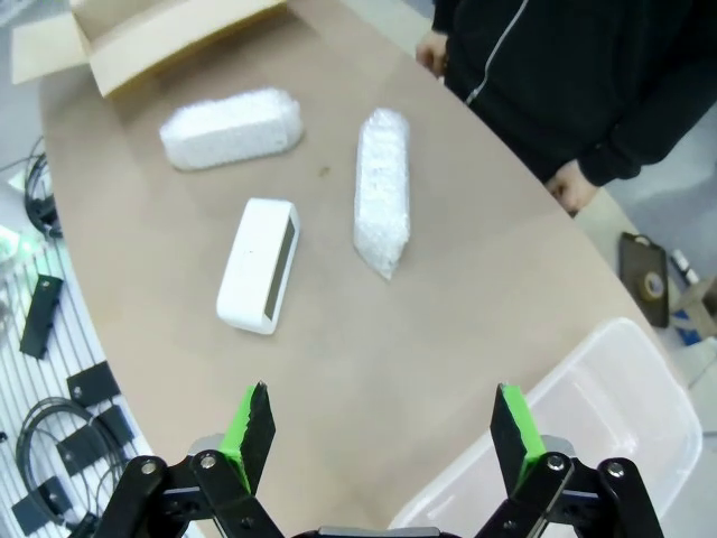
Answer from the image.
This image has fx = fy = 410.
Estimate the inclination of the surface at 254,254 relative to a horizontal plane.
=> 1°.
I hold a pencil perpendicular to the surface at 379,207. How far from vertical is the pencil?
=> 4°.
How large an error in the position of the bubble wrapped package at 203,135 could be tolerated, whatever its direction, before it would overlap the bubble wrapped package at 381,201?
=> 0.08 metres.
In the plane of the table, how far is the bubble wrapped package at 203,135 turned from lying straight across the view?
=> 11°.
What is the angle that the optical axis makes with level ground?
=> 70°.
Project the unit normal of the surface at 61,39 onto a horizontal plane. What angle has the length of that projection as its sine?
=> 23°.
